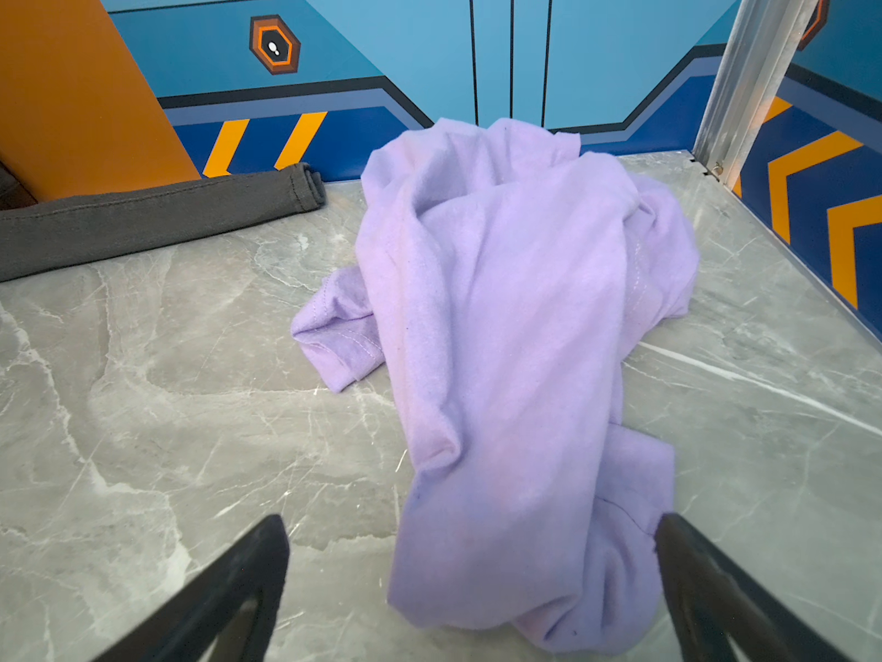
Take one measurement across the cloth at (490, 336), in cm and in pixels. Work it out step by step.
True size ≈ 31.5 cm
Edges: (461, 626), (512, 120)
Size in the image = √((512 - 461)² + (626 - 120)²) = 509 px
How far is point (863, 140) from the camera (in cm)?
28.3
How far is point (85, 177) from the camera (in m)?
0.423
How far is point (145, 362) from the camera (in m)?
0.247
